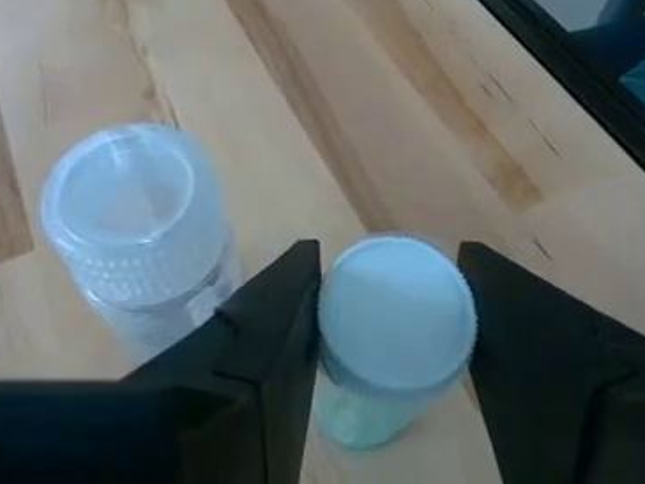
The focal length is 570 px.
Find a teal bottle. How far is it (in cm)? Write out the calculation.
Pixel: (394, 324)
Edge pixels: (321, 339), (475, 346)
Span in the image = √((475 − 321)² + (346 − 339)²) = 154 px
Actual span ≈ 2.4 cm
Distance from the camera = focal length × actual span / span in the image = 570 × 2.4 / 154 = 8.9 cm
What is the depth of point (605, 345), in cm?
6.7
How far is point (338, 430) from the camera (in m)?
0.13
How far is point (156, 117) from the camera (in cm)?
18.9
